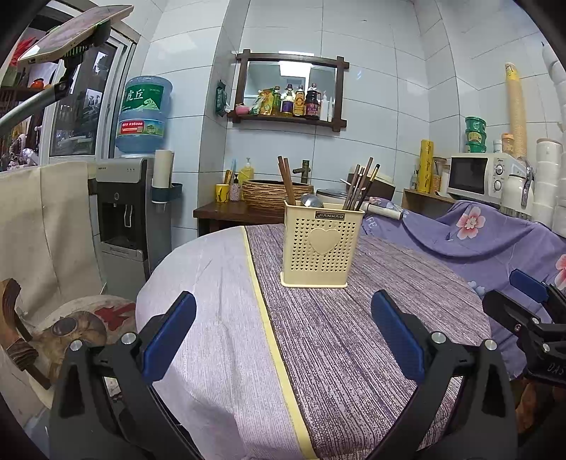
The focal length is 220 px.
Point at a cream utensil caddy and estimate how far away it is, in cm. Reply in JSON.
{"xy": [321, 244], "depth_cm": 37.8}
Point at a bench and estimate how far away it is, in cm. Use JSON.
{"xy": [340, 340], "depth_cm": 26.2}
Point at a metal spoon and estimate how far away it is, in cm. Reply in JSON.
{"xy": [311, 200], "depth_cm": 40.6}
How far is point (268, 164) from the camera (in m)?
1.37
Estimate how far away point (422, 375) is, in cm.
5.1
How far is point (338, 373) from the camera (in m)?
0.20
